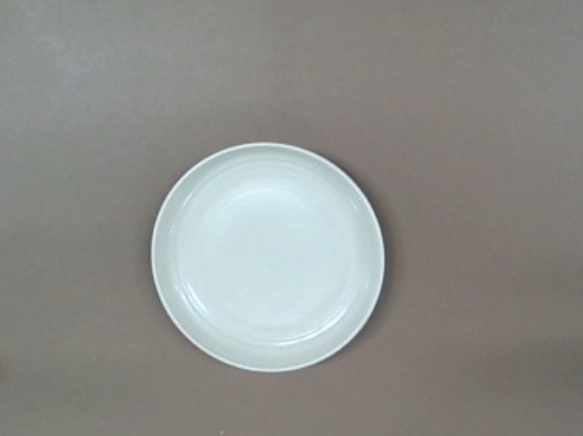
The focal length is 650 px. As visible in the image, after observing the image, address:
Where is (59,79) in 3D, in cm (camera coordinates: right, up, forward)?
(-19.8, 11.8, 57.7)

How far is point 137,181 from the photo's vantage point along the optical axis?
0.58m

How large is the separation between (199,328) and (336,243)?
14.4 centimetres

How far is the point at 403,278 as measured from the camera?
56.2 centimetres

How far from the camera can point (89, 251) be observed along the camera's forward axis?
0.60 metres

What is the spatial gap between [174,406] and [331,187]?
0.26 m

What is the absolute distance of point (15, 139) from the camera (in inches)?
23.22

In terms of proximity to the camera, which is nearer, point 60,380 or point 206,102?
point 206,102

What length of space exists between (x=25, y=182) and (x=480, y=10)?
418 mm

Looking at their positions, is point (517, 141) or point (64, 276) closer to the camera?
point (517, 141)

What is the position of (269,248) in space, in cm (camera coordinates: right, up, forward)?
(-1.8, -2.7, 56.8)

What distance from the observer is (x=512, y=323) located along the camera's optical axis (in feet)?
1.82

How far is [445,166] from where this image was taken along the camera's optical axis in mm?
545

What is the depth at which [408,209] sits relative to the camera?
0.55 m

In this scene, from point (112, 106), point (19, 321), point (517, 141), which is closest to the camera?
point (517, 141)

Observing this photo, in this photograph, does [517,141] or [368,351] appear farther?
[368,351]

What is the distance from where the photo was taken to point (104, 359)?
1.997 feet

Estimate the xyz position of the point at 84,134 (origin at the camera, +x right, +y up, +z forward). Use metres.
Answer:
(-0.178, 0.072, 0.581)

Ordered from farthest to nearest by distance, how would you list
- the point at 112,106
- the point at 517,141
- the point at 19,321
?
the point at 19,321, the point at 112,106, the point at 517,141

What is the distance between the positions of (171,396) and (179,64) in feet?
0.98

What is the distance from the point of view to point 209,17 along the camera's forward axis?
0.55 meters

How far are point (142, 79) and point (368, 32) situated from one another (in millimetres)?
195

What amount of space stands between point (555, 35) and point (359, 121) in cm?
17.4
